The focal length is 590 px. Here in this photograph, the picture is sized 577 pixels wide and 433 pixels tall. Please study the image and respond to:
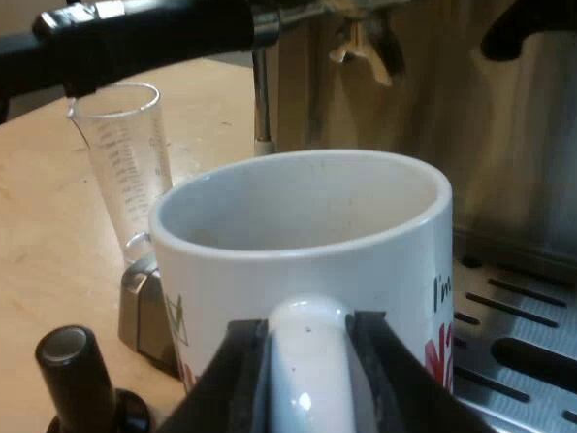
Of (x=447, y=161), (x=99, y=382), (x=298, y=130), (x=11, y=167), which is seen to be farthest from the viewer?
(x=11, y=167)

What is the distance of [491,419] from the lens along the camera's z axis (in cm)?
22.3

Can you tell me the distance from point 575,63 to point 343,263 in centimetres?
17.5

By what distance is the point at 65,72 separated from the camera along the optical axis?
0.651 ft

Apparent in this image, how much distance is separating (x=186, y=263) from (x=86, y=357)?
14.2 cm

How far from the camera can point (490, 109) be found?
27.6 centimetres

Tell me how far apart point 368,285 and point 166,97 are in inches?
22.67

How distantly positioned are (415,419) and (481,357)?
0.191 meters

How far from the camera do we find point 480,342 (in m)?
0.257

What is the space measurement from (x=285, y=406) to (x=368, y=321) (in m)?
0.021

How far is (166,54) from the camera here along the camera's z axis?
21.3 centimetres

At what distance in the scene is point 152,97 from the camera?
1.246 feet

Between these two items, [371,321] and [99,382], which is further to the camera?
[99,382]

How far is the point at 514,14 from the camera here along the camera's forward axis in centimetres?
21.4

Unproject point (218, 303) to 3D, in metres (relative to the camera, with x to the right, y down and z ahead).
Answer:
(-0.016, 0.020, 0.134)

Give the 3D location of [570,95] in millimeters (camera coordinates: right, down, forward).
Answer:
(121, -52, 253)

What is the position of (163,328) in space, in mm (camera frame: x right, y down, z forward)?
(-64, 57, 305)

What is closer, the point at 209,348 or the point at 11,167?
the point at 209,348

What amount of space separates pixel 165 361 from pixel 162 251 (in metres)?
0.192

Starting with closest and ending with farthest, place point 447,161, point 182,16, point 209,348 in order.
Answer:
point 209,348
point 182,16
point 447,161

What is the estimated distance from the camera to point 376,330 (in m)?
0.100

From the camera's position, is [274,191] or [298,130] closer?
[274,191]

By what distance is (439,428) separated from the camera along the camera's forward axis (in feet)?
0.234
